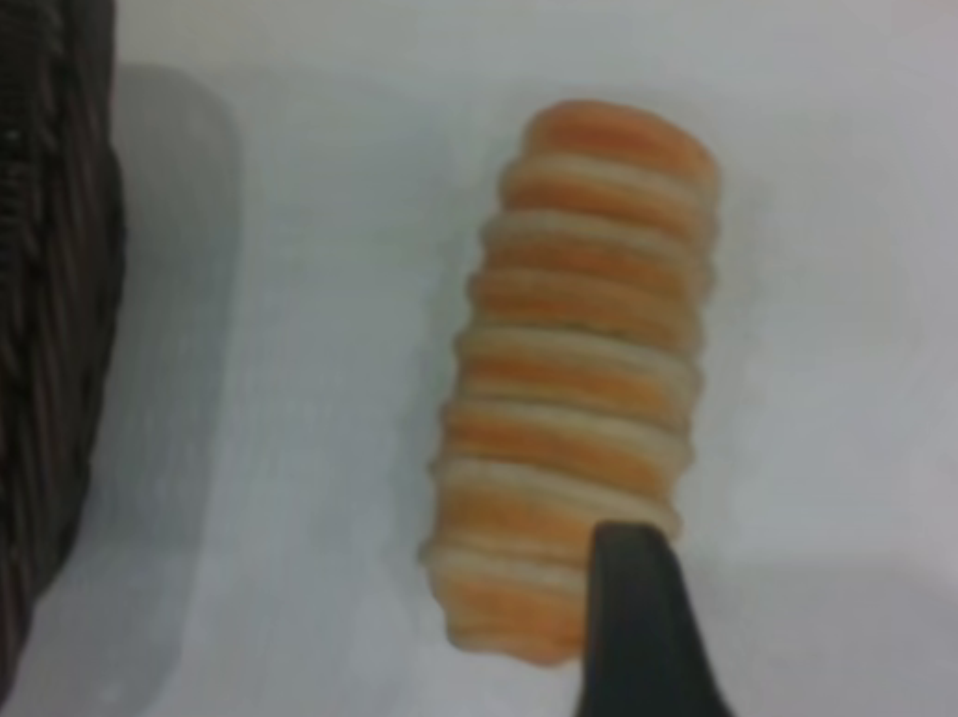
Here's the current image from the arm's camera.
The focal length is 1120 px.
How wide is the bread at pixel <568, 413>, so I know how far to open the claw (m)? Digits only.
0.059
How long is the bread at pixel <568, 413> (m)? Digits only.
0.142
